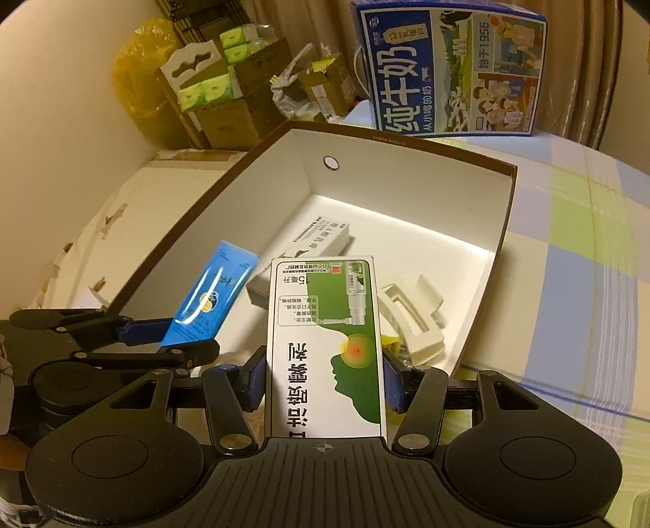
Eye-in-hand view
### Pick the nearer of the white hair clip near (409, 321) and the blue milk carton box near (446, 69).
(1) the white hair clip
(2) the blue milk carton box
(1) the white hair clip

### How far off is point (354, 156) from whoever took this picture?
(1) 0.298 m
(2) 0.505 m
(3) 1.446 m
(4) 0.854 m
(1) 0.298 m

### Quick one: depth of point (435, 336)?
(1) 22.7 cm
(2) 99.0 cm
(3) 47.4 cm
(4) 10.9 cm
(1) 22.7 cm

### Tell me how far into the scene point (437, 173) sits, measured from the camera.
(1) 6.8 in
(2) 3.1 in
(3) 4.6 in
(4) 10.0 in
(4) 10.0 in

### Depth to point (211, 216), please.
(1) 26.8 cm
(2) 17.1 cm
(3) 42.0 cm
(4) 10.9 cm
(1) 26.8 cm

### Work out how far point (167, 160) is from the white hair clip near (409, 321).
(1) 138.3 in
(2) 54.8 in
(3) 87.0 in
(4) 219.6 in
(2) 54.8 in

